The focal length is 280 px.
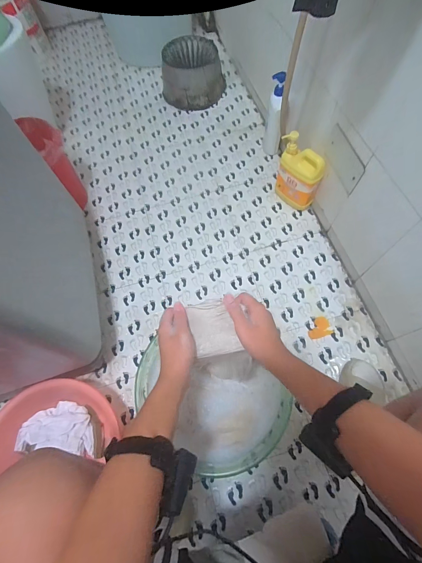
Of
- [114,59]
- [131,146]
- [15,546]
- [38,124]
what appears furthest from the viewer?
[114,59]

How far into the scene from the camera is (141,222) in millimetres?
1043

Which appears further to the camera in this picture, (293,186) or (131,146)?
(131,146)

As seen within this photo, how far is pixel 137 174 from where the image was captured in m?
1.126

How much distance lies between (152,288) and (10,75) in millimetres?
841

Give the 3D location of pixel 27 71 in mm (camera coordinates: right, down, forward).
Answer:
(-639, -730, 966)

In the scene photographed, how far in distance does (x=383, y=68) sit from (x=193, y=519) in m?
1.092

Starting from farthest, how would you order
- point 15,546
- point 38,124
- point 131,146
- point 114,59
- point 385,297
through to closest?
point 114,59 → point 131,146 → point 38,124 → point 385,297 → point 15,546

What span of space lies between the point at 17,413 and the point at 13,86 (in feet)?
3.358

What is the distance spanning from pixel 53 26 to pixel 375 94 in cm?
184.3

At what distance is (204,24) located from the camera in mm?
1474

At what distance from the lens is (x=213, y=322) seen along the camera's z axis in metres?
0.474

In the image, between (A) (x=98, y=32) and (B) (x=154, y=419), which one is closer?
(B) (x=154, y=419)

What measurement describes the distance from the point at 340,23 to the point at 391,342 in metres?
0.822

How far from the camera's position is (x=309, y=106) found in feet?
2.817

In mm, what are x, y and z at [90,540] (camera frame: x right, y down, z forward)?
(-113, 243, 260)

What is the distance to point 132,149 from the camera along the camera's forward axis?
3.895ft

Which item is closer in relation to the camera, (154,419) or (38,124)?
(154,419)

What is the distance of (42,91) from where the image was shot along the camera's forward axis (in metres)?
1.056

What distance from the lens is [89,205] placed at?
1.091 m

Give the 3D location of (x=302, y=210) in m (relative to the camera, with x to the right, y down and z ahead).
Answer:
(0.336, -0.259, 1.016)

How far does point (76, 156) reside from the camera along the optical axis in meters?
1.190

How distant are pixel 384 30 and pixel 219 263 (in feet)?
2.196
